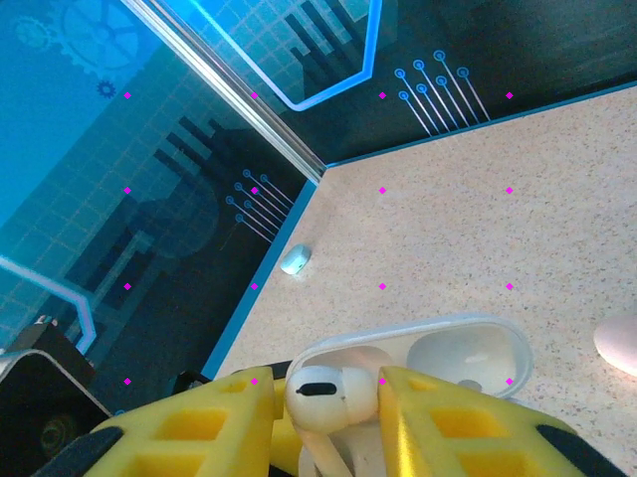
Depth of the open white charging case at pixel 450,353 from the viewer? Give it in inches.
4.1 inches, roughly.

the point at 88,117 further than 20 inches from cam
Yes

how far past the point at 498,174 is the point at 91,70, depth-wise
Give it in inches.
Roughly 5.6 inches.

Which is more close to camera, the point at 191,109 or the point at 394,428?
The closer one is the point at 394,428.

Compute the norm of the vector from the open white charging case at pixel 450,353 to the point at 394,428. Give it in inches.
It comes to 1.4 inches.

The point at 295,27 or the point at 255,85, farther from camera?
The point at 255,85, I'd say.

